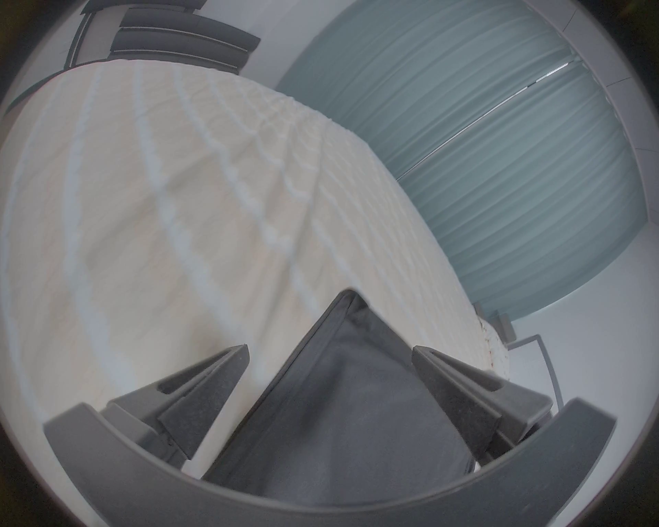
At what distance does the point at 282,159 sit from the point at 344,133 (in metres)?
0.67

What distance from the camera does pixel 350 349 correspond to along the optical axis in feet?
0.53

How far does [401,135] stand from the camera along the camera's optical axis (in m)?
1.13

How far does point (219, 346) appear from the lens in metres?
0.09

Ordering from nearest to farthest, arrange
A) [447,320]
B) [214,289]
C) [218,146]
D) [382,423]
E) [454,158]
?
1. [214,289]
2. [382,423]
3. [218,146]
4. [447,320]
5. [454,158]

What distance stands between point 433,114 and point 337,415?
65.41 inches

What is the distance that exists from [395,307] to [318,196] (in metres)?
0.21

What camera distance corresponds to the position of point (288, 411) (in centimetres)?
9.6

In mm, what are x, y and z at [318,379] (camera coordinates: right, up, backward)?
(-7, -91, -124)

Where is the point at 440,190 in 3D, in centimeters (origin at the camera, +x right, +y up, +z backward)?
(85.9, 55.8, -117.2)

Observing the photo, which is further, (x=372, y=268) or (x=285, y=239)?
(x=372, y=268)

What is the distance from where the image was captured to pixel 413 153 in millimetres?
1154

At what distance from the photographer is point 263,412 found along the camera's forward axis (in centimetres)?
8.4

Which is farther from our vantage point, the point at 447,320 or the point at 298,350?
the point at 447,320

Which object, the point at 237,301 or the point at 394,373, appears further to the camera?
the point at 394,373

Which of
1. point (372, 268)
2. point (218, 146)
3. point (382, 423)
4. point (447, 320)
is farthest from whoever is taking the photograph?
point (447, 320)

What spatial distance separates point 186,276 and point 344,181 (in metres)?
0.34

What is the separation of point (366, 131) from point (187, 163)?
5.116 ft

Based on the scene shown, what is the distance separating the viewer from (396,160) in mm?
1241

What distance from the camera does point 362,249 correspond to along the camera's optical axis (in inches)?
10.78

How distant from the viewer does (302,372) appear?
11.6 centimetres

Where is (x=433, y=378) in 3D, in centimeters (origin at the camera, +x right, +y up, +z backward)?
(4.8, -5.3, -6.5)

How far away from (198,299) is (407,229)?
1.915ft
